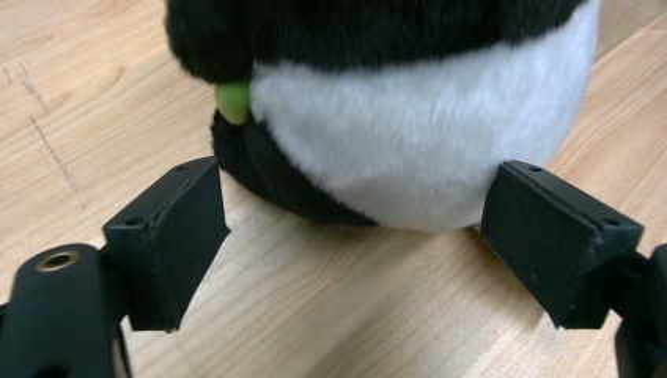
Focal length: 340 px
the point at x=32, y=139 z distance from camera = 176 mm
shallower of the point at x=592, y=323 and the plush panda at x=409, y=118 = the point at x=592, y=323
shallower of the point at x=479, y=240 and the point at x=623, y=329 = the point at x=623, y=329
